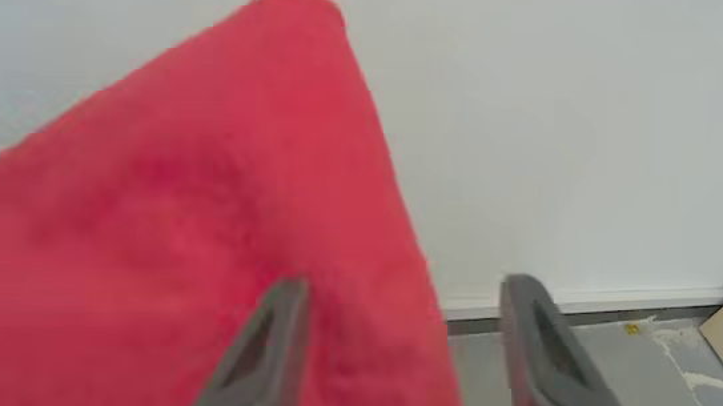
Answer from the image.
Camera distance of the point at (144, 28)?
The distance from the camera to the point at (144, 28) is 389 millimeters.
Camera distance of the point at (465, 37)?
The distance from the camera to the point at (465, 37) is 451 millimeters.
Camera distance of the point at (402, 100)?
The distance from the camera to the point at (402, 100) is 468 millimeters.
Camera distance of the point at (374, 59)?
The distance from the camera to the point at (374, 59) is 441 millimeters.
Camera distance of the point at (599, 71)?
The distance from the camera to the point at (599, 71) is 499 millimeters.
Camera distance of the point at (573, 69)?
The distance from the camera to the point at (573, 69) is 492 millimeters.
